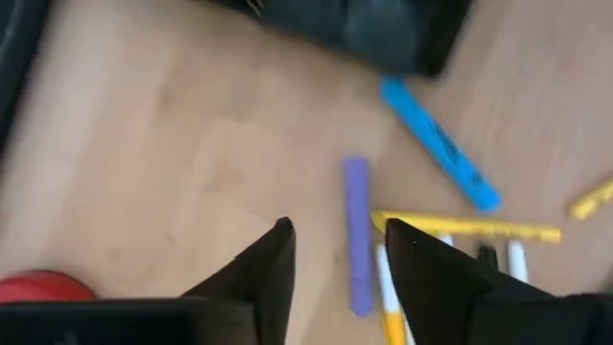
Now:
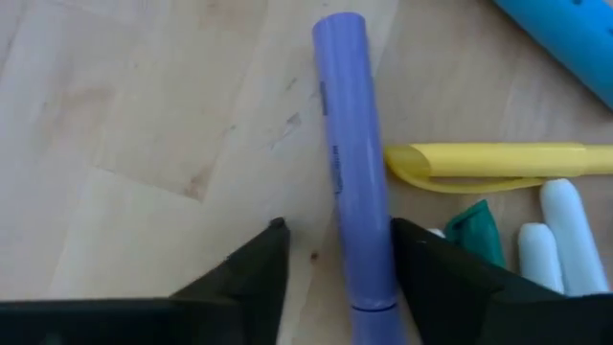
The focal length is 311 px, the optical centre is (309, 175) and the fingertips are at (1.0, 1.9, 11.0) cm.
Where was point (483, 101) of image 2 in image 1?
[417, 193]
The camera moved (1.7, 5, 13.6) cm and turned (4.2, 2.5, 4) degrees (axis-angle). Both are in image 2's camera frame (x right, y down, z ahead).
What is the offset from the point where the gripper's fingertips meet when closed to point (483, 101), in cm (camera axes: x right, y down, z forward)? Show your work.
Match in image 1: (417, 193)
Lens distortion: small
Corrected for the turn = (417, 193) rotated by (-4.2, -2.5, -4) degrees = (404, 209)
Disparity in y = 209 − 101 = 108 px
Pixels from centre = 209 − 175 = 34 px
Depth = (focal length × move down − pixels from centre × move ahead) / disparity = (311 × 5 − 34 × 13.6) / 108 = (1555 − 462.4) / 108 = 1092.6 / 108 = 10.1 cm
Right of the camera = (x − centre x) × depth / focal length = (483 − 309) × 10.1 / 311 = 5.7 cm
Down from the camera = (y − centre y) × depth / focal length = (101 − 175) × 10.1 / 311 = -2.4 cm
Offset = (right, down, depth) − fingertips = (5.7, -2.4, 10.1) − (1.0, 1.9, 11.0) = (4.7, -4.3, -0.9) cm
Is that point where the fingertips would close? no
